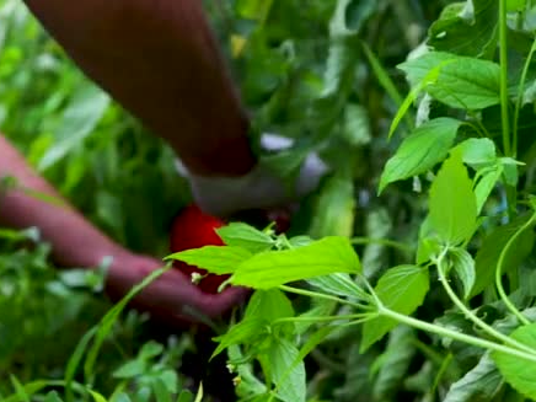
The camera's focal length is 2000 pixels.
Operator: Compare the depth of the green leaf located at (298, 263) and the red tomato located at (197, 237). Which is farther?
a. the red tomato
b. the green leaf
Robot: a.
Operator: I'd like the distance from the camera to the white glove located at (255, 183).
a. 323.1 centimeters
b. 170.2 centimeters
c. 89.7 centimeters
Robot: b.
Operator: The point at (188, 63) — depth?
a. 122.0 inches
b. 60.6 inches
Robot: b.
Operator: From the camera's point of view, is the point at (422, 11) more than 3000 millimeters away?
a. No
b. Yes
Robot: a.
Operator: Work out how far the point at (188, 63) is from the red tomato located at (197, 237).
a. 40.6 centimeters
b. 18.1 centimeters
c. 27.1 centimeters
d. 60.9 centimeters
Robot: c.
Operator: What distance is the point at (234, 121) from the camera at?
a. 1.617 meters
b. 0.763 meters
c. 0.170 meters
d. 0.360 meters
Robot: a.
